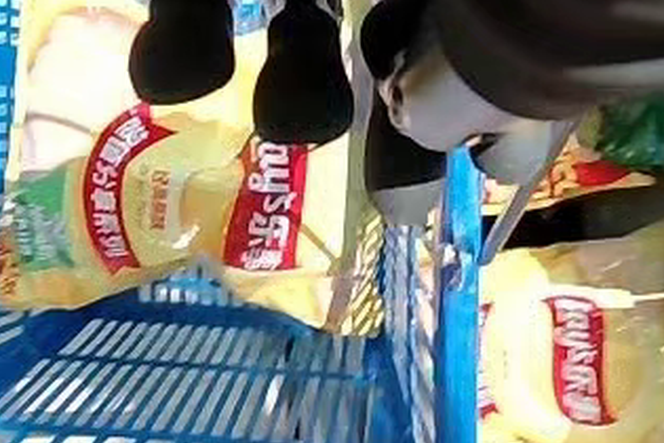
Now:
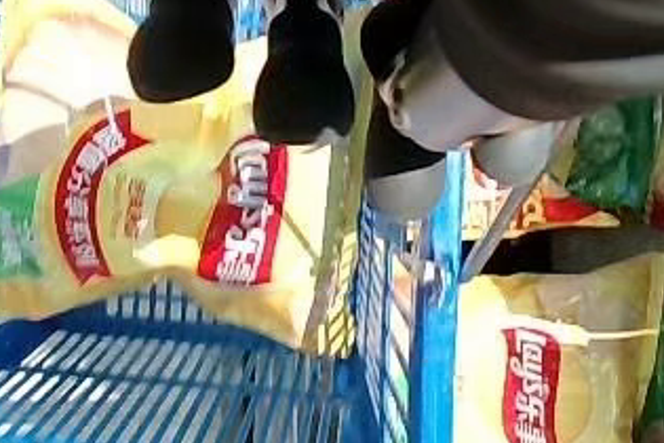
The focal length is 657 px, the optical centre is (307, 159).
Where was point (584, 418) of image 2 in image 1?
[636, 382]
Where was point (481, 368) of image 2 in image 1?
[526, 340]
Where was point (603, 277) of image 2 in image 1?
[643, 238]
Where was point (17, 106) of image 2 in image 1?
[42, 102]
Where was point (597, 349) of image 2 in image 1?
[643, 311]
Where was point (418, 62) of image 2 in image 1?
on the gripper
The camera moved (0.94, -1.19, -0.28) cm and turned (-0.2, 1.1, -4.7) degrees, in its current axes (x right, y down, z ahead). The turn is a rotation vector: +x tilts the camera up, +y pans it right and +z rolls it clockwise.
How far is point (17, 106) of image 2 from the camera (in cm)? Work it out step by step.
In image 1: (42, 102)
Lens distortion: small
With the camera's turn undone = (42, 102) rotated by (0.2, -1.1, 4.7) degrees = (33, 77)
Parallax in y = 77 - 106 = -29 px
Pixels from centre = 77 - 159 = -82 px
Depth = (focal length * move down - pixels from centre * move ahead) / parallax = (657 * (-1.19) - (-82) * (-0.28)) / (-29) = (-781.83 - 22.96) / (-29) = -804.79 / (-29) = 27.8 cm
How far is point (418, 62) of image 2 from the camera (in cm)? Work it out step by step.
In image 1: it moves with the camera, so can't triangulate
Depth by eye ~ 10.3 cm
